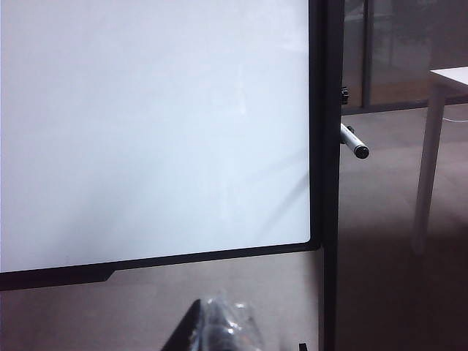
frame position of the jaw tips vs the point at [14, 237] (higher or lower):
lower
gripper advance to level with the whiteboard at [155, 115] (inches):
13
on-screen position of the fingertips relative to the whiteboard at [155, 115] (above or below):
below
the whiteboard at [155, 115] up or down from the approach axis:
down
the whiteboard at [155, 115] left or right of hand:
left
